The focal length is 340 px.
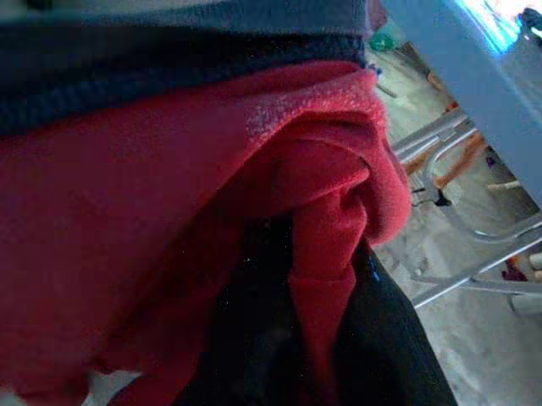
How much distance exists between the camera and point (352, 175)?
61mm

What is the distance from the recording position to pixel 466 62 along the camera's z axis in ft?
0.961

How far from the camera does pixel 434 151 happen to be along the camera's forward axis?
0.727m

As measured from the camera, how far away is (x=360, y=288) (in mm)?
60

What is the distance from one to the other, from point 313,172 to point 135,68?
0.039 meters

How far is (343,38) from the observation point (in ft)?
0.215

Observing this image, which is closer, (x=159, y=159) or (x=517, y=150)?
(x=159, y=159)

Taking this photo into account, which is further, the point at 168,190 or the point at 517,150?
the point at 517,150

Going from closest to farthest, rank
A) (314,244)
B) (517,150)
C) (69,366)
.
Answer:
(314,244), (69,366), (517,150)

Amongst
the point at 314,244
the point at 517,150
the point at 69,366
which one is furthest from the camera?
the point at 517,150

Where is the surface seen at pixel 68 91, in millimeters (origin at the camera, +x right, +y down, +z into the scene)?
(-38, -20, 64)

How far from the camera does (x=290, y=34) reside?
64 millimetres

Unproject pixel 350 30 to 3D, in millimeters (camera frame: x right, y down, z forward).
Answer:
(15, -33, 66)

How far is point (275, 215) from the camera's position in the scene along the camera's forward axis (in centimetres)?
6.7

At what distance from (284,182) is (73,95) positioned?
0.043 m

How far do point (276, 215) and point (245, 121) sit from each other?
0.74 inches

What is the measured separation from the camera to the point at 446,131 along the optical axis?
27.94 inches

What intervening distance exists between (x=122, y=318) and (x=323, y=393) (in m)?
0.053

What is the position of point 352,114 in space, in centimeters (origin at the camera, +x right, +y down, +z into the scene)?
(1.5, -1.5, 6.1)

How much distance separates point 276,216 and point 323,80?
0.027 m

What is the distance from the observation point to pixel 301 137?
6.1 cm

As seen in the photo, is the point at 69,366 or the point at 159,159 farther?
the point at 69,366
